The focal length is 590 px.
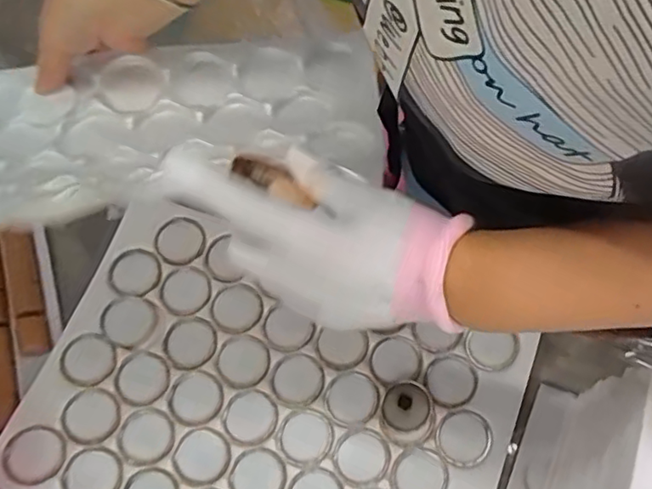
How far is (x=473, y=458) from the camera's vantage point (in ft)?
1.72

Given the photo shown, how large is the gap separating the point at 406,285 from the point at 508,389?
1.012ft

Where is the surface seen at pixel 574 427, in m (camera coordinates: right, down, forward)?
(0.227, 0.168, 0.507)

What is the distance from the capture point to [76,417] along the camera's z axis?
1.942ft

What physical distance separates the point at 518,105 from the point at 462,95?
28 mm

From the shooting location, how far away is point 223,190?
11.79 inches

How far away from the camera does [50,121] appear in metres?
0.55

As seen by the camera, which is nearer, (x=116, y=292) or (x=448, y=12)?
(x=448, y=12)

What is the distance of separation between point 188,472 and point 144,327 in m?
0.15

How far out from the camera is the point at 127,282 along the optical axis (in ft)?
2.09

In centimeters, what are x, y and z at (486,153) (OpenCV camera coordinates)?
(7.4, -4.1, 26.6)

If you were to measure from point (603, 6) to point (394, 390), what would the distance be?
1.432 ft

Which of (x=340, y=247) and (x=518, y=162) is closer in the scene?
(x=518, y=162)

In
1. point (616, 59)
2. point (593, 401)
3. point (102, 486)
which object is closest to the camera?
point (616, 59)

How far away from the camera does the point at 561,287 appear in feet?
0.89

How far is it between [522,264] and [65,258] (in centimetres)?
53.0

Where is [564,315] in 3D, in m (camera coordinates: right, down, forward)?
(0.119, 0.035, 0.281)

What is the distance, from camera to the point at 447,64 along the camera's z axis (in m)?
0.24

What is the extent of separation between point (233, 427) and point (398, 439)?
0.16m

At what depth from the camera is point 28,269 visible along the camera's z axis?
65.8 centimetres

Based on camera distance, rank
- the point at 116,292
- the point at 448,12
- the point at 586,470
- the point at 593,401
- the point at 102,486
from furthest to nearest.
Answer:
the point at 116,292 > the point at 102,486 > the point at 593,401 > the point at 586,470 > the point at 448,12

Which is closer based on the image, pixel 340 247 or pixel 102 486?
pixel 340 247

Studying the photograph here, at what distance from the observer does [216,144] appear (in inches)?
19.81
